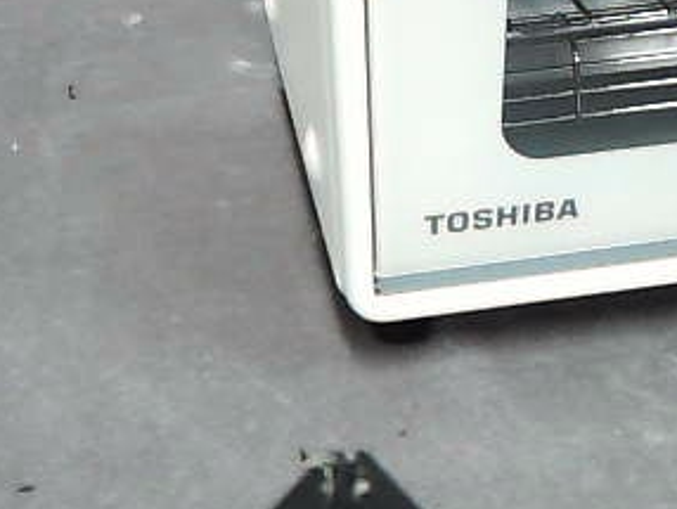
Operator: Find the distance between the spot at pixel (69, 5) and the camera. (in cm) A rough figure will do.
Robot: 56
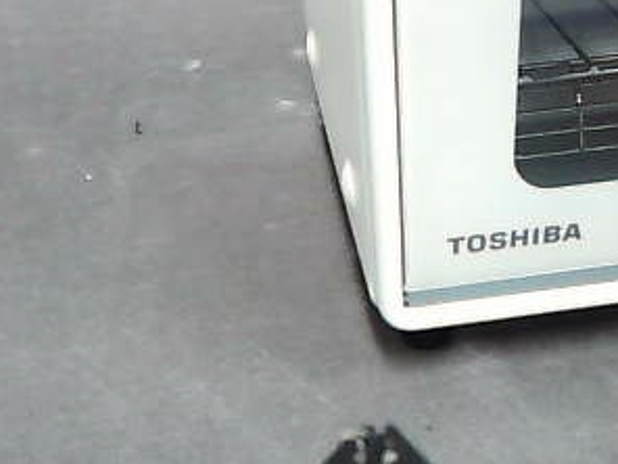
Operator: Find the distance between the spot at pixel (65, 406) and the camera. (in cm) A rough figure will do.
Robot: 32
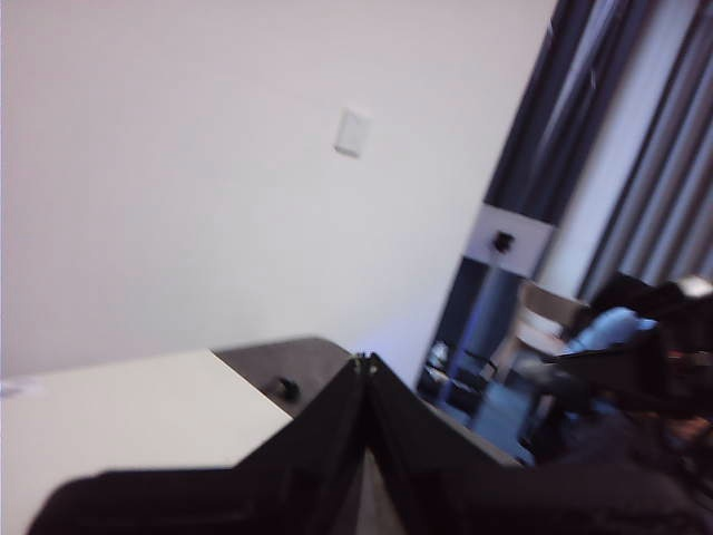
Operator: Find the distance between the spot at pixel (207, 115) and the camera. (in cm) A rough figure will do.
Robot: 83
